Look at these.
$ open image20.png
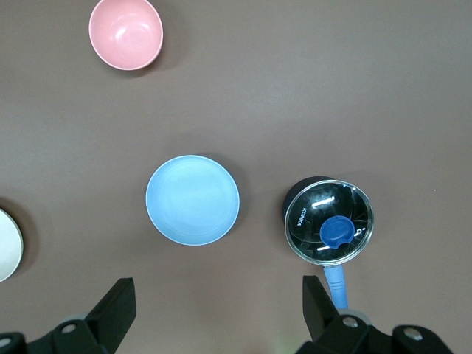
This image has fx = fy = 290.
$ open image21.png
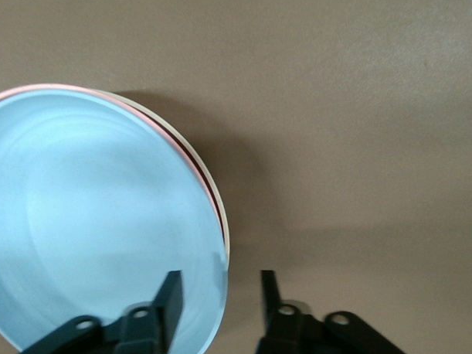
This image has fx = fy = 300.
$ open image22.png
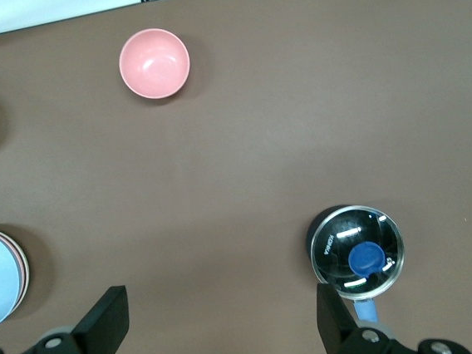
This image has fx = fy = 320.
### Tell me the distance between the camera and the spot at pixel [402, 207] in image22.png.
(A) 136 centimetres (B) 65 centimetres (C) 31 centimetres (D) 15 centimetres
B

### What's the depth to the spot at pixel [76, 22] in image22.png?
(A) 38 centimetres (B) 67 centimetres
B

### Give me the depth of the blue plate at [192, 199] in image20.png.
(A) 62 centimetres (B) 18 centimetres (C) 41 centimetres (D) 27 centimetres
A

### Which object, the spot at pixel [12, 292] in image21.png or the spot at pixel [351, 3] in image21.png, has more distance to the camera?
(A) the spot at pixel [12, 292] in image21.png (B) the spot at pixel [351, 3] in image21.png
A

